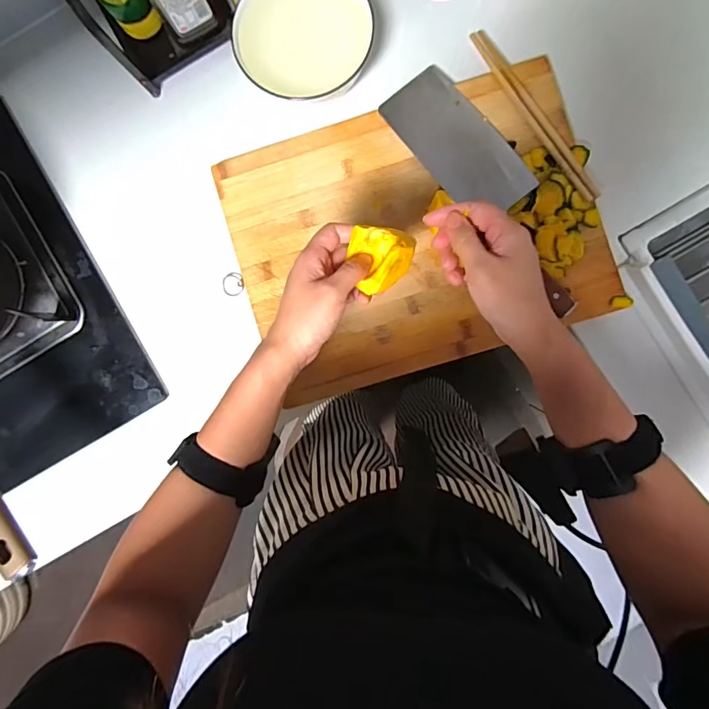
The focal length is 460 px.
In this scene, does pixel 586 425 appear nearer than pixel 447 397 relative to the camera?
Yes

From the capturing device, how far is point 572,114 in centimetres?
55.3

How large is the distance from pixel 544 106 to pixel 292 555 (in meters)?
0.535

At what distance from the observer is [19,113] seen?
1.773 feet

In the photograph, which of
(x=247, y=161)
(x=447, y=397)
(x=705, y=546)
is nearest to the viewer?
(x=705, y=546)

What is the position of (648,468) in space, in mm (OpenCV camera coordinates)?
(196, 73, 329)

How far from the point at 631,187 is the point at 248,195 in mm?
457

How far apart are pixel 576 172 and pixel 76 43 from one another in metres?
0.629

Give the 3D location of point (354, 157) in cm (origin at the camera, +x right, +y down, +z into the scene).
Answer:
(-0.1, -23.4, 52.2)

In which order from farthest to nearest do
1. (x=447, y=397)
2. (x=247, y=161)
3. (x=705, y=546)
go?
(x=447, y=397) → (x=247, y=161) → (x=705, y=546)

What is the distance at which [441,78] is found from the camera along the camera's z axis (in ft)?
1.653

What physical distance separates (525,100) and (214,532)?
0.543m

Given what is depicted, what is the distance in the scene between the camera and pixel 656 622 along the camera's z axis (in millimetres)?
337

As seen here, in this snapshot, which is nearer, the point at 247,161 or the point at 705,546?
the point at 705,546

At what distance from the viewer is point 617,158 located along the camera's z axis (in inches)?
21.73

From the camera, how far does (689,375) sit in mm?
549

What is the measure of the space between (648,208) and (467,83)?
258 millimetres

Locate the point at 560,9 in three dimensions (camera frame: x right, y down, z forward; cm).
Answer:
(25.0, -42.1, 53.1)

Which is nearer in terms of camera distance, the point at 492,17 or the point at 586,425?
the point at 586,425

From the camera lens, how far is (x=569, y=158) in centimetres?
51.0

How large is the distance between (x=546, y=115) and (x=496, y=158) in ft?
0.238

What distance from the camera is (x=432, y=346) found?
54.7cm

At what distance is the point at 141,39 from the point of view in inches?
19.89
